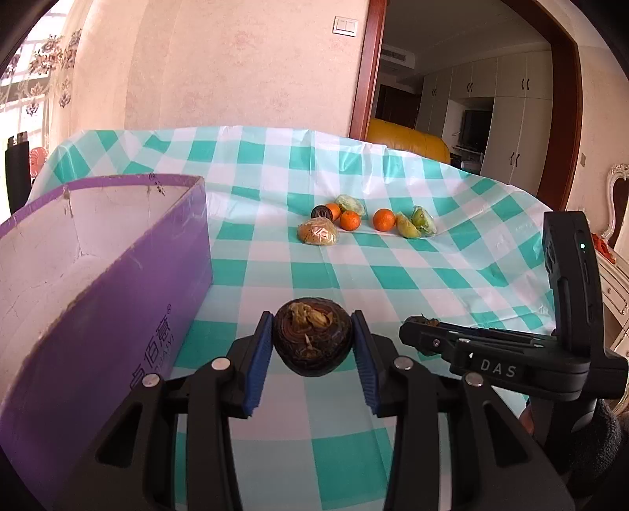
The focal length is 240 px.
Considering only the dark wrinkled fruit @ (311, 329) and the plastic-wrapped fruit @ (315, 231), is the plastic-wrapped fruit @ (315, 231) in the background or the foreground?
the background
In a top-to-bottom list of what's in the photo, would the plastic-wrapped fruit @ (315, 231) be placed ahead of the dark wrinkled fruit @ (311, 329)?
yes
